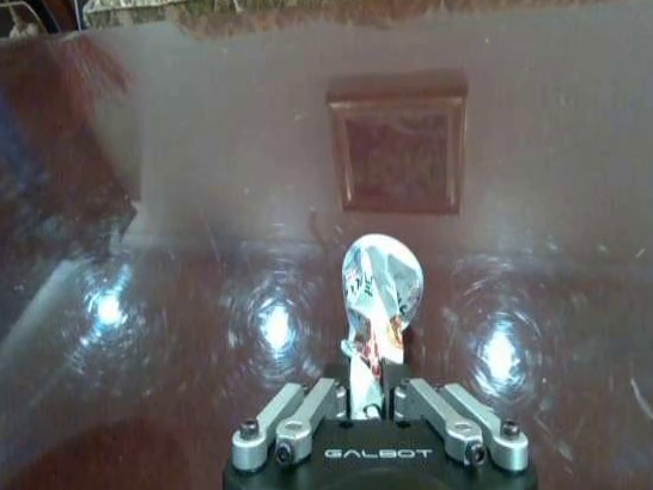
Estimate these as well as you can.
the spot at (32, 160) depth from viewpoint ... 56 centimetres
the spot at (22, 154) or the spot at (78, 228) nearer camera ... the spot at (78, 228)
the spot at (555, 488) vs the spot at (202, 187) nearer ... the spot at (555, 488)
